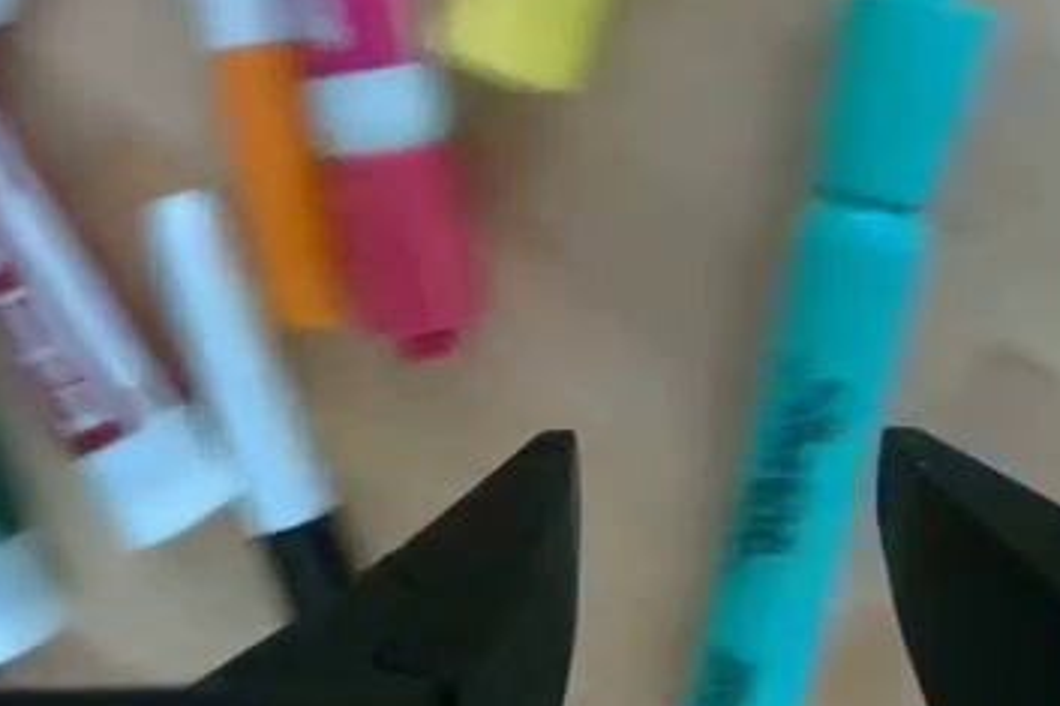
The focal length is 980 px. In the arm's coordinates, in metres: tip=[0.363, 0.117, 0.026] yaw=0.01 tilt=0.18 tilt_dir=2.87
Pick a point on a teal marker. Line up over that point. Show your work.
Teal marker: pixel (818, 497)
Spot straight below the gripper: (760, 415)
Gap right in the image ≈ 0.008 m
Gap up in the image ≈ -0.011 m
Image right, in the arm's axes = (cos(yaw), sin(yaw)) = (cos(0.01), sin(0.01)) = (1.000, 0.010)
Image up, in the arm's axes = (-sin(yaw), cos(yaw)) = (-0.010, 1.000)
Move = gap right · image right + gap up · image up = 0.008 · (1.000, 0.010) + (-0.011) · (-0.010, 1.000) = (0.008, -0.011) m
Goal = tip + move = (0.363, 0.117) + (0.008, -0.011) = (0.371, 0.106) m
Distance to move = √(0.008² + (-0.011)²) = 0.014 m
Lined up before moving (within 0.02 m)? 0.014 < 0.02, so yes
